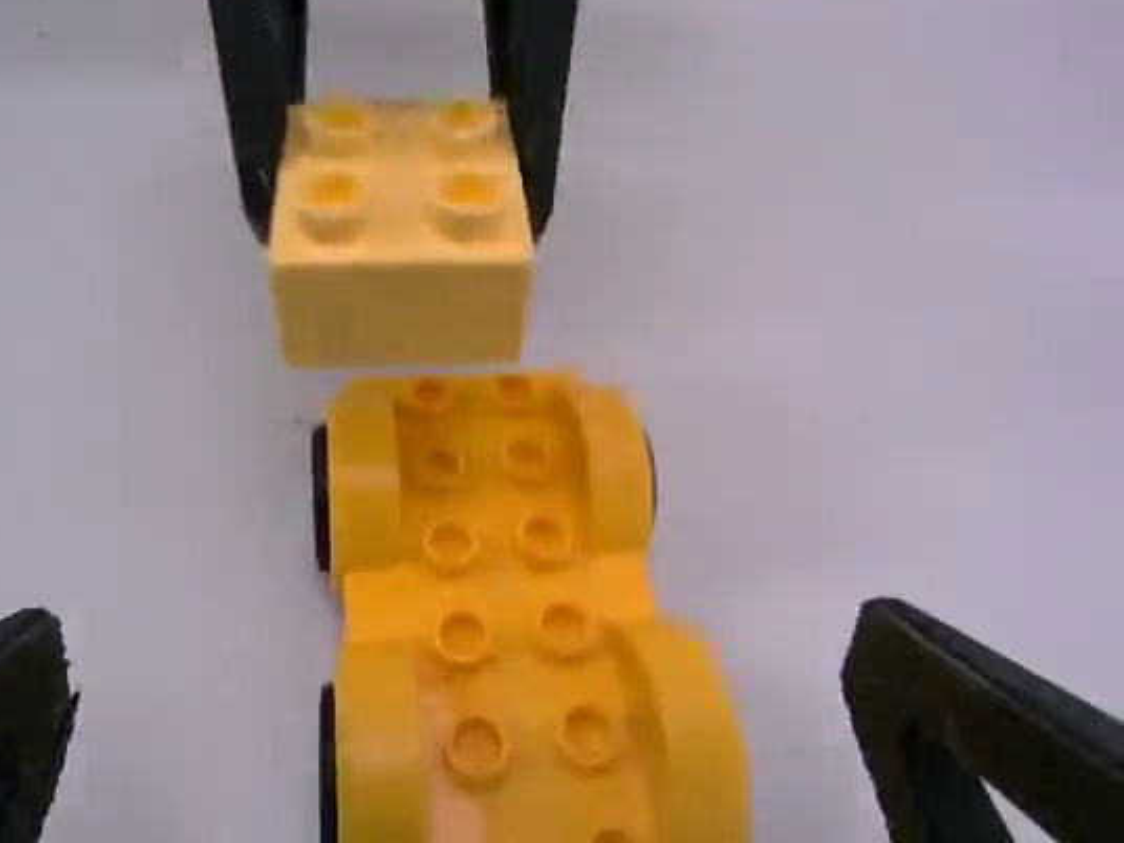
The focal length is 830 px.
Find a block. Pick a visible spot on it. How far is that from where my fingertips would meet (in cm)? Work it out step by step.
Where the fingertips would meet: pixel (461, 651), depth ≈ 9.5 cm
Block: pixel (399, 250), depth ≈ 10.0 cm
Ahead = object depth - fingertip depth = 10.0 - 9.5 = 0.5 cm
Right of the fingertips ≈ -0.7 cm
Down from the fingertips ≈ -4.7 cm
Total distance = √(ahead² + right² + down²) = √(0.5² + (-0.7)² + (-4.7)²) = 4.8 cm
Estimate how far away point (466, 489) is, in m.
0.146
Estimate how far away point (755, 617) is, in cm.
15.7
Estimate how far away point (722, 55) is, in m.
0.313
